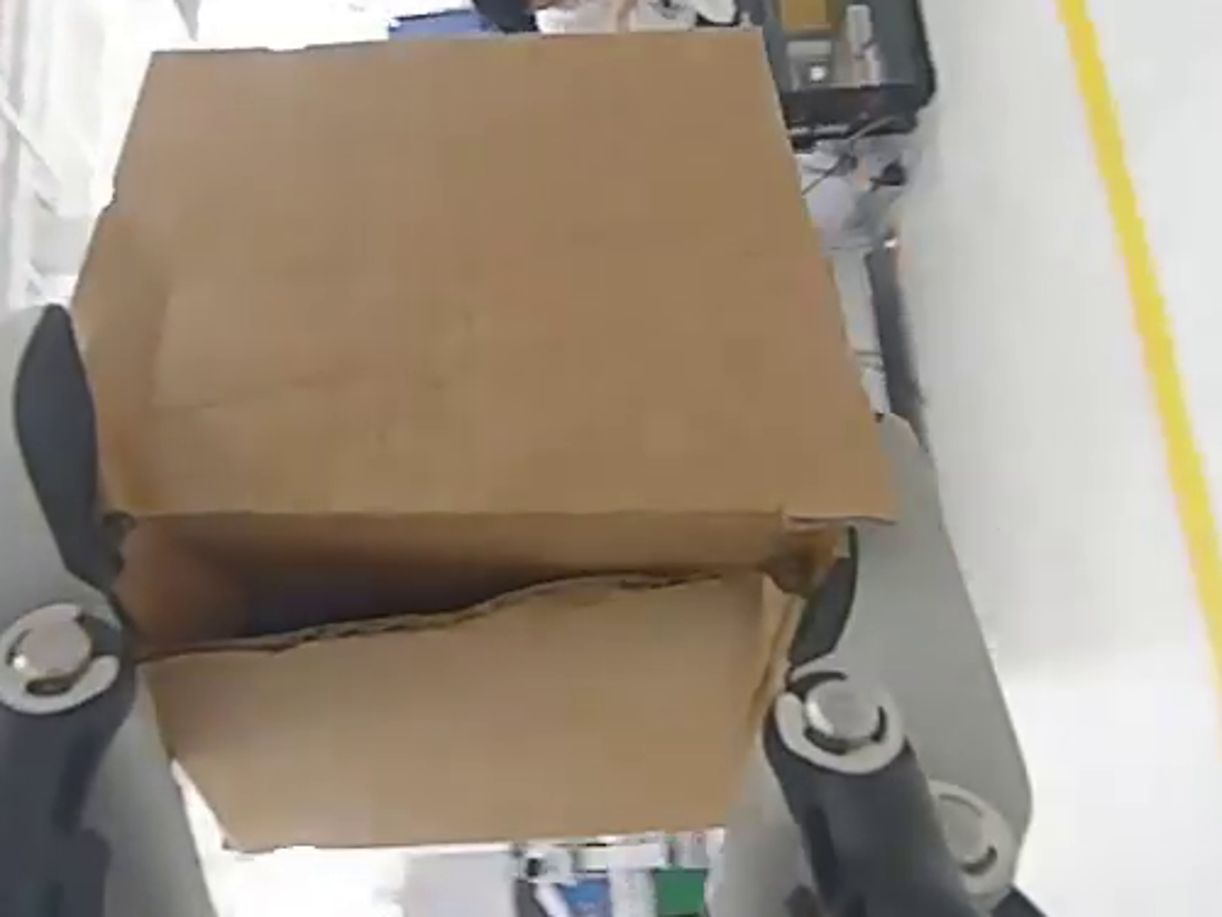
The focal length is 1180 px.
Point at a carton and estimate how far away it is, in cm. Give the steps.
Pixel: (455, 304)
Edge pixels: (98, 462), (876, 413)
Span in pixels = sqrt((876 - 98)^2 + (462 - 413)^2) = 780 px
Real span: about 7.3 cm
Distance from the camera = focal length * real span / span in pixels = 1180 * 7.3 / 780 = 11.0 cm
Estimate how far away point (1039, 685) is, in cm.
265.0
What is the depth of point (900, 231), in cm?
337.9
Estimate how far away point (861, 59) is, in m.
3.093
